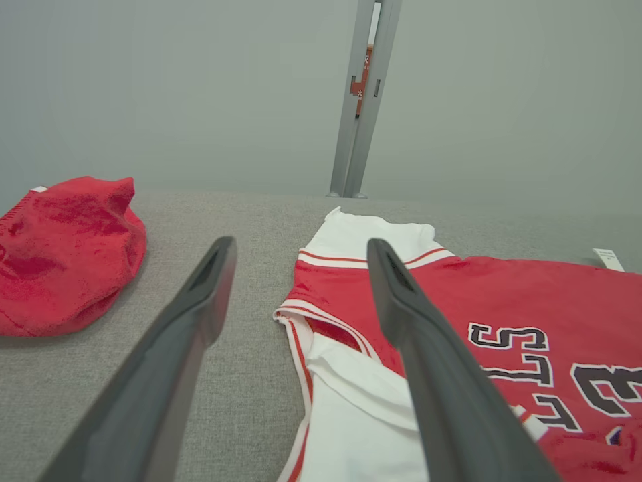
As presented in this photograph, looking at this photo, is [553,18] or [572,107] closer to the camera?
[553,18]

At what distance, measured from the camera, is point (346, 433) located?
0.575 ft

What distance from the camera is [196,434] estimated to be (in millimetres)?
182

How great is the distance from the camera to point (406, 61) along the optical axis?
2.163 ft

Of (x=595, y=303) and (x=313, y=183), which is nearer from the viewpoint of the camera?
(x=595, y=303)

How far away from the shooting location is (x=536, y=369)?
0.820ft

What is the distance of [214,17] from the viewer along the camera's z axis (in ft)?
1.84

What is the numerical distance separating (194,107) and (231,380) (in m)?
0.60

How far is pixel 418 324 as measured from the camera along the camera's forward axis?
77 mm

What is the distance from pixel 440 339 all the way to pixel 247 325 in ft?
0.65

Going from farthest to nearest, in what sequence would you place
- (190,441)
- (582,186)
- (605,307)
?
(582,186)
(605,307)
(190,441)

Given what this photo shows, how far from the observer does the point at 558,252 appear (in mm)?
411

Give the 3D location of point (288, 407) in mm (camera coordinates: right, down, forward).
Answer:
(-20, 104, 204)

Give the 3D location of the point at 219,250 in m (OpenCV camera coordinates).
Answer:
(-0.029, 0.003, 0.092)

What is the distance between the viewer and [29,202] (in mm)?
211

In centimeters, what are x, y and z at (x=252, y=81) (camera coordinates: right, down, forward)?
(-13.6, -32.0, 63.0)

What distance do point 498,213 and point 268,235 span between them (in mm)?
345

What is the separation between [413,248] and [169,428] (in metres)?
0.32

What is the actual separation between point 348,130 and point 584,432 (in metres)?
0.63

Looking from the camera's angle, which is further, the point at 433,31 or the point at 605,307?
the point at 433,31

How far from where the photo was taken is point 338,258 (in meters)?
0.32

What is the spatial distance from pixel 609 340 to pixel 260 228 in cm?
33.6

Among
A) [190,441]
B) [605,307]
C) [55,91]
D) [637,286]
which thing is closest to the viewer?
[190,441]
